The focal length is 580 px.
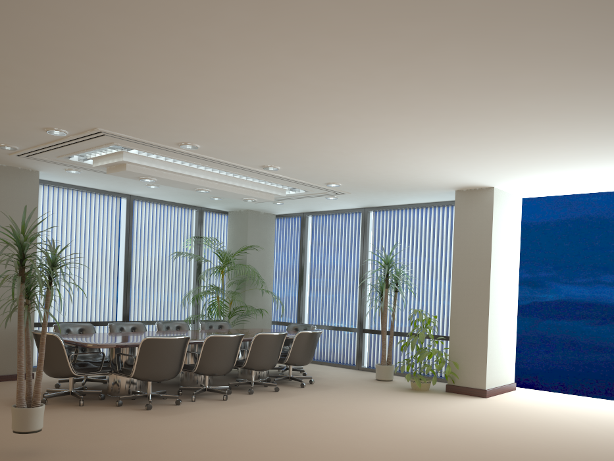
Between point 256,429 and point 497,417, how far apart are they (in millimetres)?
3040

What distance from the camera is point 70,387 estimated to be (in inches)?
269

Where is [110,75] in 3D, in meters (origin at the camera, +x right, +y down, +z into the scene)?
(-1.51, -1.19, 4.63)

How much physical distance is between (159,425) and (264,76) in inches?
141

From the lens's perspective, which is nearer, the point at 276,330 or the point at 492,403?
the point at 492,403

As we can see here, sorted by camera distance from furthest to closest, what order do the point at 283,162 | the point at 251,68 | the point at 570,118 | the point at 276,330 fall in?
the point at 276,330, the point at 283,162, the point at 570,118, the point at 251,68

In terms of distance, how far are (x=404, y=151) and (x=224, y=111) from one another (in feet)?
7.29

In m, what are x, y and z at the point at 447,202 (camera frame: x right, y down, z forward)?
(2.36, -0.46, 9.88)

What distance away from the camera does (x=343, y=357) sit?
11.1 metres

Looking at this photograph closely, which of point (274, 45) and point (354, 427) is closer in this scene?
point (274, 45)

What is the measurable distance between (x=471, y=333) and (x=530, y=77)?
490cm

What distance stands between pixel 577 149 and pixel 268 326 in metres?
7.42

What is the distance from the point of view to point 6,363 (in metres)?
8.04

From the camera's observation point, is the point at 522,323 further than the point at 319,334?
Yes

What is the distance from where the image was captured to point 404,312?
1028 cm

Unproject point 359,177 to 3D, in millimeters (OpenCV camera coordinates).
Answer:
(728, -723, 8178)

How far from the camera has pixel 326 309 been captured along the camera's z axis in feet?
37.7

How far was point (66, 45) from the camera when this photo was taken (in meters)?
4.10

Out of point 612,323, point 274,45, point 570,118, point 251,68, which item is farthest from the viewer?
point 612,323

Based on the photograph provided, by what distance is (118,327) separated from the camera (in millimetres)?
8598

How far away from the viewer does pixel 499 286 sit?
28.3 ft

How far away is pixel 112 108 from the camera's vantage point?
546cm

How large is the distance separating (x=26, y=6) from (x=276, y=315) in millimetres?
9385
